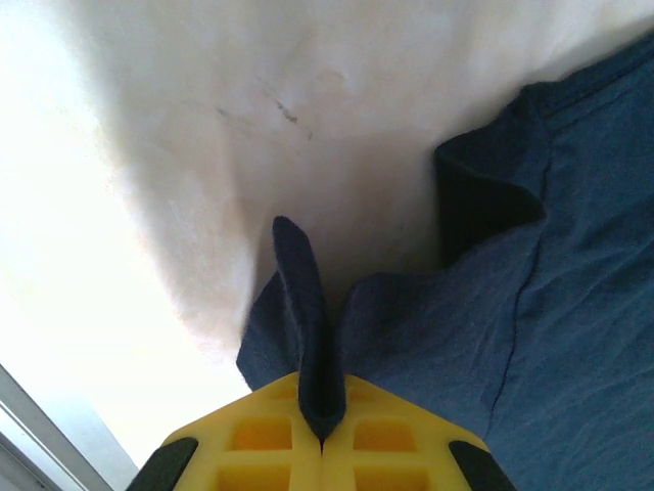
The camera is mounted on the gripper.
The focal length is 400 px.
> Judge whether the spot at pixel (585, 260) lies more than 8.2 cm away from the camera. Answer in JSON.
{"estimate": true}
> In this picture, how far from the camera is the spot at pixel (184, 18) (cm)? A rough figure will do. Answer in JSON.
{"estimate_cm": 8}
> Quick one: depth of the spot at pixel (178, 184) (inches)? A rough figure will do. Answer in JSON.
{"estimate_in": 4}
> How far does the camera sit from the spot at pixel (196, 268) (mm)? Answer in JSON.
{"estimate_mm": 111}
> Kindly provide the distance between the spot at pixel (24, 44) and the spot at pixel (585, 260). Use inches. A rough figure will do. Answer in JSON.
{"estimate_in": 7}
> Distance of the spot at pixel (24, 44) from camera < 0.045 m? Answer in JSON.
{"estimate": false}
